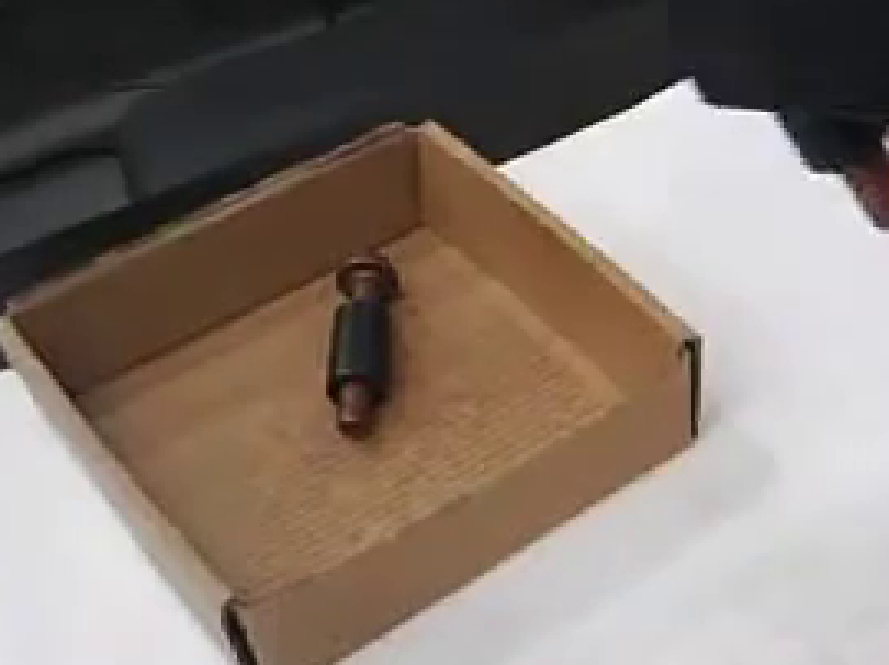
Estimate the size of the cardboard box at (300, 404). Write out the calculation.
Actual span: about 15.8 cm
Edge pixels: (123, 514), (574, 235)
Span in pixels = sqrt((574 - 123)^2 + (514 - 235)^2) = 530 px
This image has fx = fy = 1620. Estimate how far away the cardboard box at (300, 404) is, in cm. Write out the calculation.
Distance from the camera = focal length * actual span / span in pixels = 1620 * 15.8 / 530 = 48.3 cm
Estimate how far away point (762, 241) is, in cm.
55.8
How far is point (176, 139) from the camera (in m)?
1.170
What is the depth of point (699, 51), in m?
0.254
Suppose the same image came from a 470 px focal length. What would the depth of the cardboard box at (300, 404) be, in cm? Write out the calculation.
Distance from the camera = focal length * actual span / span in pixels = 470 * 15.8 / 530 = 14.0 cm
